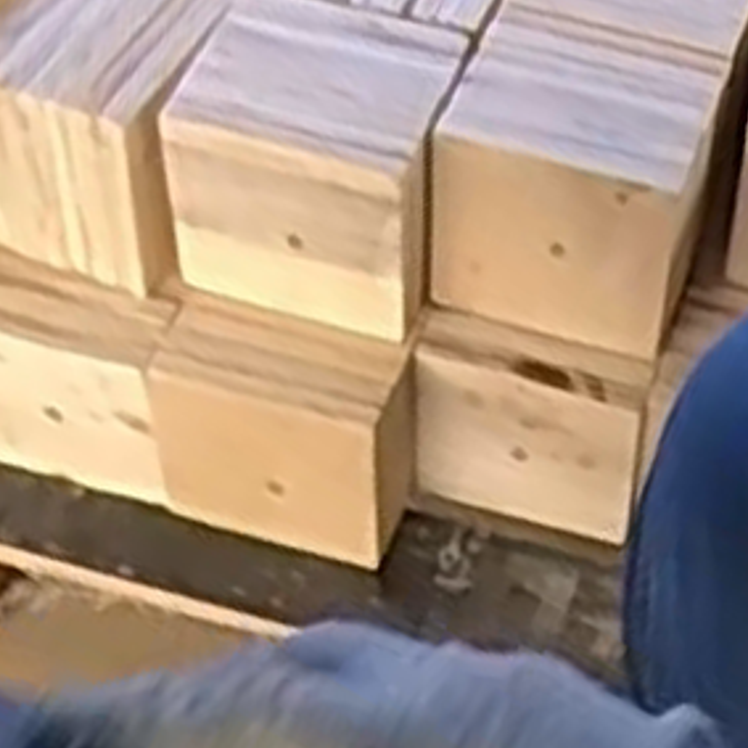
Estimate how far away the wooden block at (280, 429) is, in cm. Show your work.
Opposite edges: (148, 394), (414, 463)
True span ≈ 10.9 cm
Apparent span = √((414 - 148)² + (463 - 394)²) = 275 px
Focal length ≈ 1880 px
Distance = focal length × true span / apparent span = 1880 × 10.9 / 275 = 74.5 cm
